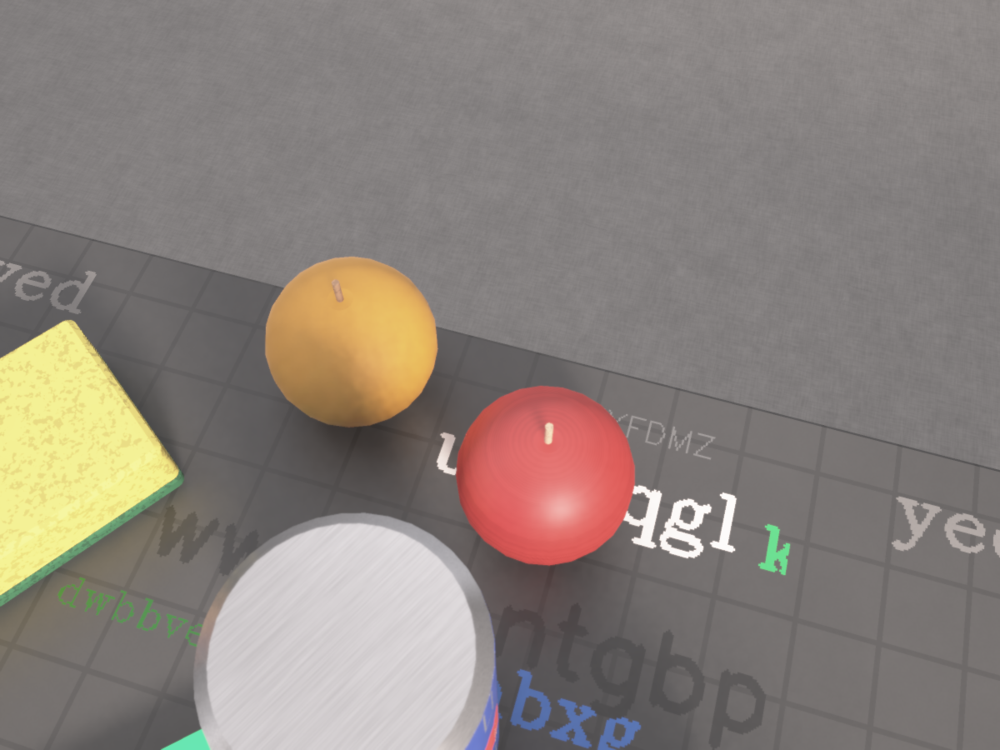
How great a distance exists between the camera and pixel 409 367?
1.081ft

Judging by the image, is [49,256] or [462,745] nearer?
[462,745]

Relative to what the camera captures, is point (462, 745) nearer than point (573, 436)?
Yes

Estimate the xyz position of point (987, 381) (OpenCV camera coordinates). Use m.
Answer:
(0.645, 0.008, 1.247)

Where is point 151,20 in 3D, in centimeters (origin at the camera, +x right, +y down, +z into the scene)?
(-58.7, -59.7, 158.6)

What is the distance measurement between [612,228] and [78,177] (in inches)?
31.80

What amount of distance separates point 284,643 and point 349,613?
1.5cm

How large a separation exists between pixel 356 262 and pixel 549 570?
0.130 meters

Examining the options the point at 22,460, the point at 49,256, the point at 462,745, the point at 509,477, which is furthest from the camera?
the point at 49,256

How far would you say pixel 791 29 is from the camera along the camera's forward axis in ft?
5.134

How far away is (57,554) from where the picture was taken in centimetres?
33.1

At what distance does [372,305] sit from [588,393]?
9.7 cm

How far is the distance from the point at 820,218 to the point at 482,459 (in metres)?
1.201

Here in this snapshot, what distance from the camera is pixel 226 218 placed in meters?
1.385

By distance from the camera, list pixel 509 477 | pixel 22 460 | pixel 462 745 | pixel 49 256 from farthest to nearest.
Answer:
1. pixel 49 256
2. pixel 22 460
3. pixel 509 477
4. pixel 462 745

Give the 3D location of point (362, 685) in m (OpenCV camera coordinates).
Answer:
(-0.029, 0.066, 0.200)

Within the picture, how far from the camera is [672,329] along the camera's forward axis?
1.289 m

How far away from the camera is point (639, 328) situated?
1290 millimetres

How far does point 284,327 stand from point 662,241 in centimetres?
109.5

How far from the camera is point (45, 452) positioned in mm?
327

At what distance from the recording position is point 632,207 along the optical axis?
1389 mm

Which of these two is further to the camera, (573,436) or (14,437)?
(14,437)

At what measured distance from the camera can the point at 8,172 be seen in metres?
1.430
